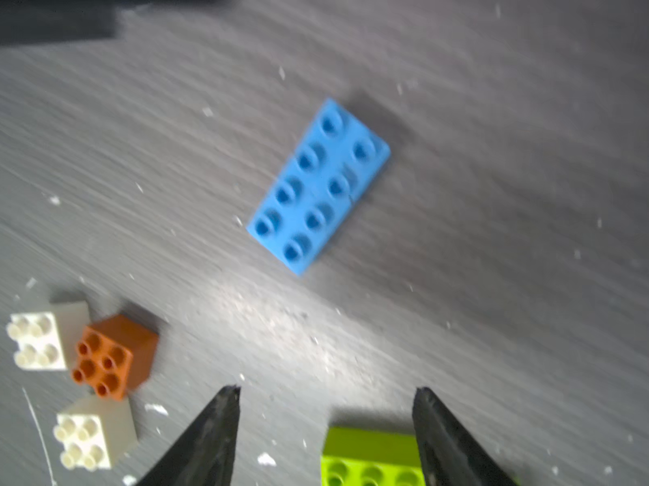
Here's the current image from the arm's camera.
From the camera, how far is the point at [127, 450]? In cm, please. Just the number.
18

Quick check: how far is the point at [110, 392] from the point at [429, 378]? In cm, please. Just the number.
17

Compared with the point at [124, 139], is the point at [349, 158] closer to the camera?
yep

Distance between the point at [388, 359] and the point at [349, 158] please
In cm, please. Just the number.
9

What's the camera depth reading for the point at [110, 392]? In cm, please. Just the number.
15

what depth is the point at [429, 378] at
In cm, please. Just the number.
13

